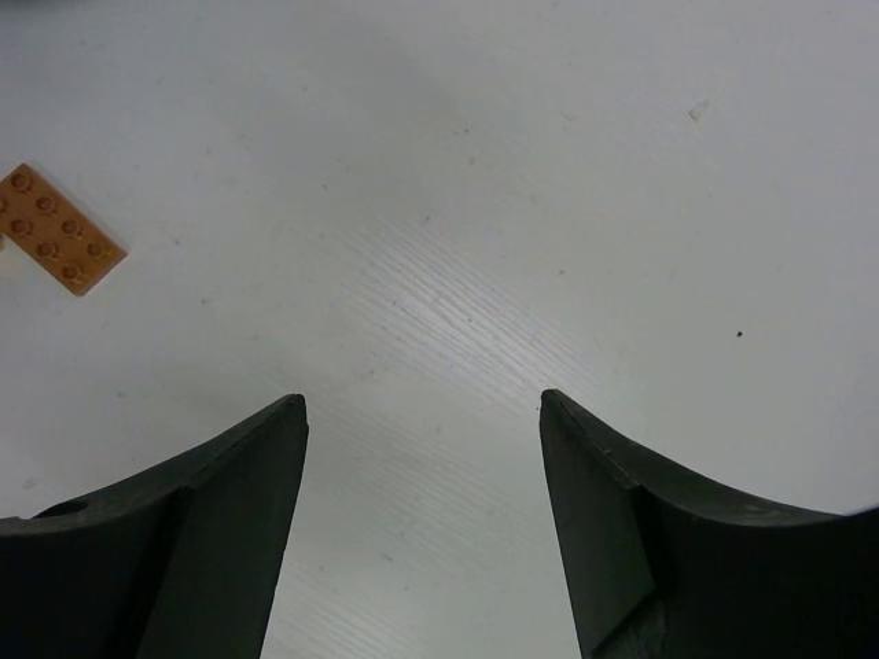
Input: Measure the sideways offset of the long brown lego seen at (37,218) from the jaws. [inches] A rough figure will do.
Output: Left 8 inches
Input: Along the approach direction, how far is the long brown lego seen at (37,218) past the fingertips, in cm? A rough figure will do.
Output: Roughly 14 centimeters
